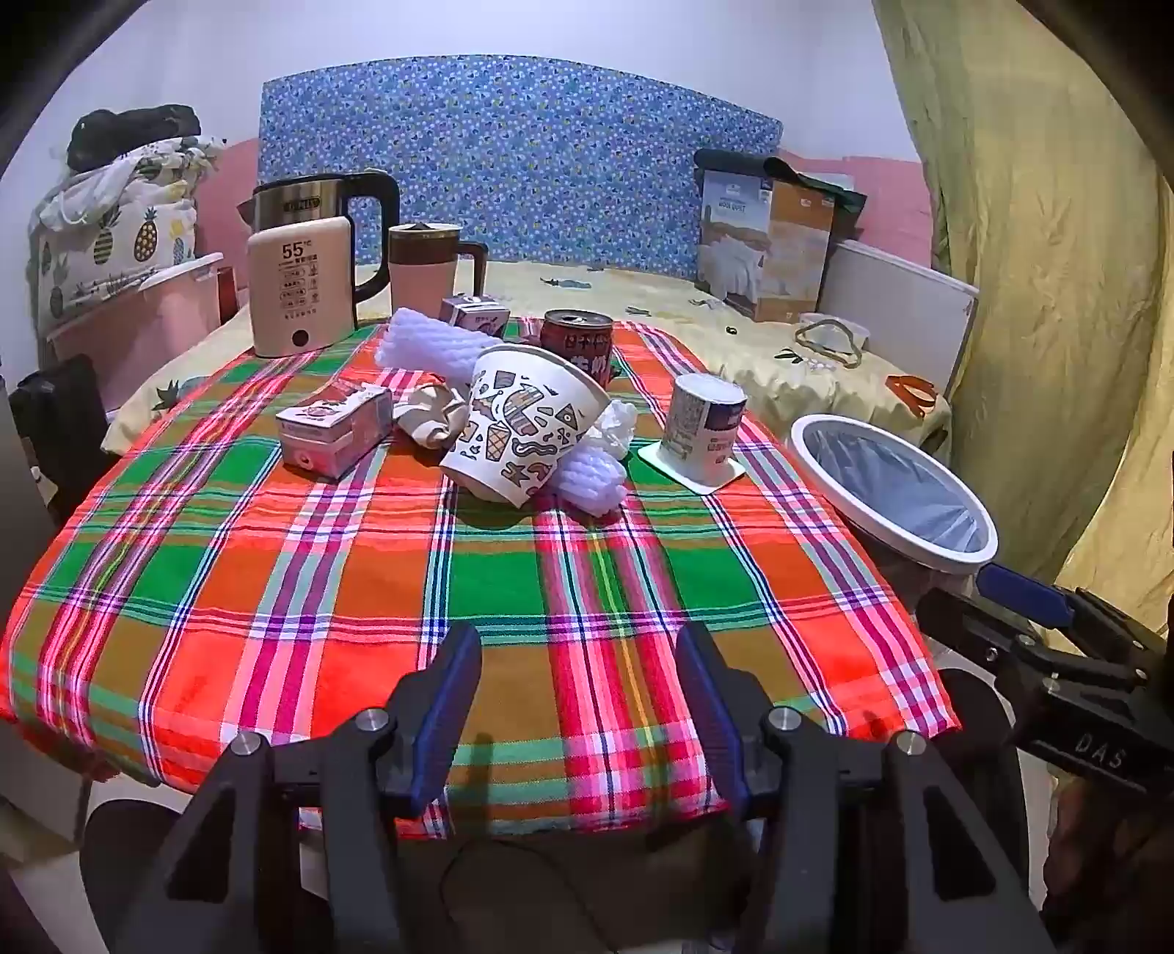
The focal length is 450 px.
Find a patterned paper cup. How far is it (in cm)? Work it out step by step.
Pixel: (532, 402)
Edge pixels: (468, 490), (558, 357)
Span in pixels = √((558 - 468)² + (490 - 357)²) = 161 px
Real span ≈ 8.4 cm
Distance = focal length · real span / span in pixels = 450 · 8.4 / 161 = 23.5 cm
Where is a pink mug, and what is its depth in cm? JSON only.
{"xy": [422, 249], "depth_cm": 41.6}
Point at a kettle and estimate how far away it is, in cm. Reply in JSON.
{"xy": [303, 293], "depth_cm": 39.3}
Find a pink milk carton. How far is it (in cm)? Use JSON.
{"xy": [344, 419], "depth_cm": 24.2}
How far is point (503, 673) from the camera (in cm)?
16.6
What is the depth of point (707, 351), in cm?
80.7
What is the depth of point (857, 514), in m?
0.29
